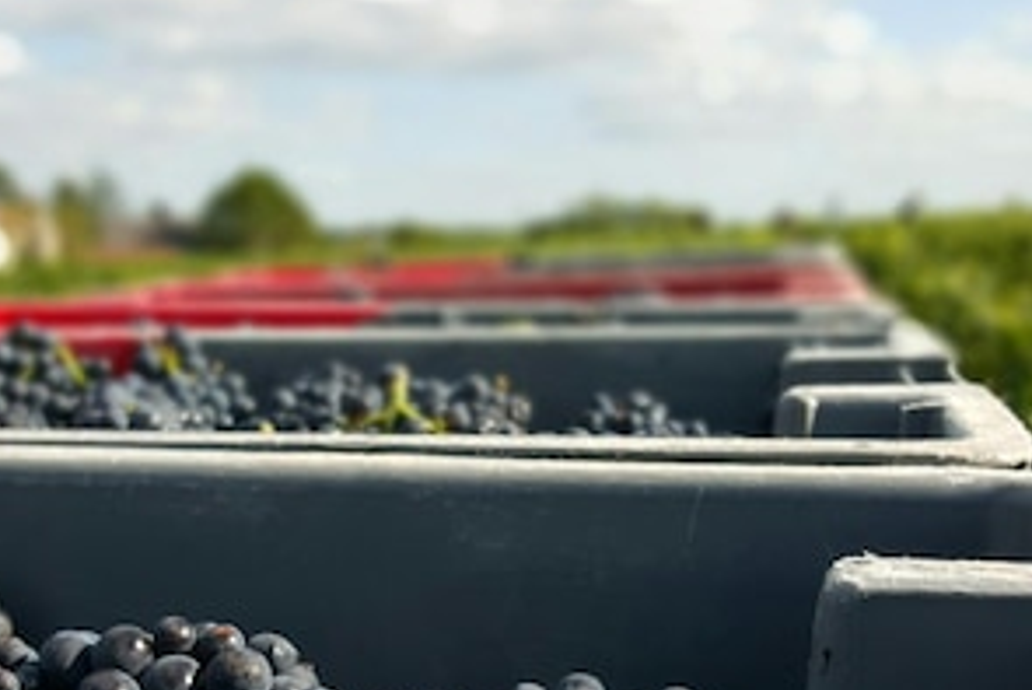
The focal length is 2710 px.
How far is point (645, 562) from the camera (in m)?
1.471
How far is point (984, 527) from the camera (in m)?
1.430
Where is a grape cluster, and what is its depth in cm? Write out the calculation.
Pixel: (634, 418)
Opposite edges: (582, 411), (704, 425)
Size in the image = sqrt((704 - 582)**2 + (425 - 411)**2) = 123 px
Actual size ~ 9.0 cm
Depth = focal length * actual size / size in the image = 2710 * 9.0 / 123 = 198.3 cm
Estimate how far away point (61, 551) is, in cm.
153.5
